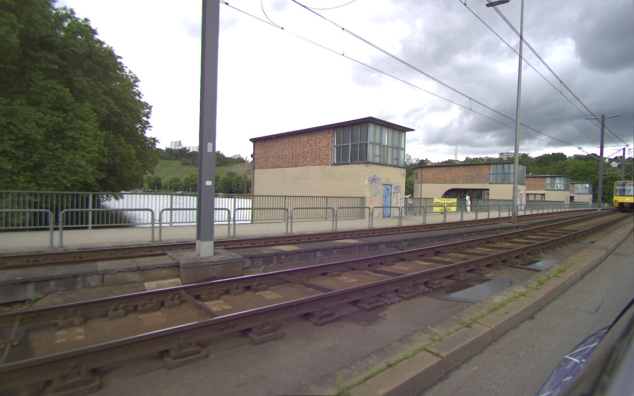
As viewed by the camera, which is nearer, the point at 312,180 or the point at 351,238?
the point at 351,238

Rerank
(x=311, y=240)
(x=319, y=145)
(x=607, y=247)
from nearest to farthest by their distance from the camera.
(x=311, y=240)
(x=607, y=247)
(x=319, y=145)

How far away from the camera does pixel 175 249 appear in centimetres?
806

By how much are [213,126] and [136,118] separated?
4713 centimetres

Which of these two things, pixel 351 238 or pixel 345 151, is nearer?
pixel 351 238

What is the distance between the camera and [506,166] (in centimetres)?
3796

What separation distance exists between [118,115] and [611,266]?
4877 centimetres

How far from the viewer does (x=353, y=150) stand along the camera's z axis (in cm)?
1939

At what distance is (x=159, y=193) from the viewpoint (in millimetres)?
11939

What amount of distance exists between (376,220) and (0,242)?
47.3 feet

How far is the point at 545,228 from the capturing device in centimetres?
1405

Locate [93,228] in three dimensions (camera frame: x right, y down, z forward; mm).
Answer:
(-7223, 1101, 10810)

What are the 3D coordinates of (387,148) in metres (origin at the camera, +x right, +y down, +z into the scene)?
(4.47, -2.60, 19.64)

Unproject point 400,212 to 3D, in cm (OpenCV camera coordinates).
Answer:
(552, 111, 2063)

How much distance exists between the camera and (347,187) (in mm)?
19557

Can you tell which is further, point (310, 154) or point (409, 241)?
point (310, 154)

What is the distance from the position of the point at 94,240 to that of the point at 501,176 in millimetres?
40737

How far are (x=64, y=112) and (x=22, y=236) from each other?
24.7 meters

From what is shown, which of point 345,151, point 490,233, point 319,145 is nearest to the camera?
point 490,233

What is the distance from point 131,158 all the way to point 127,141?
6.82 metres

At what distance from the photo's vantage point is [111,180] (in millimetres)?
50354

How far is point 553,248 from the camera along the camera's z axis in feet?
28.2

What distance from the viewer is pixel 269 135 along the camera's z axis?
2488 centimetres
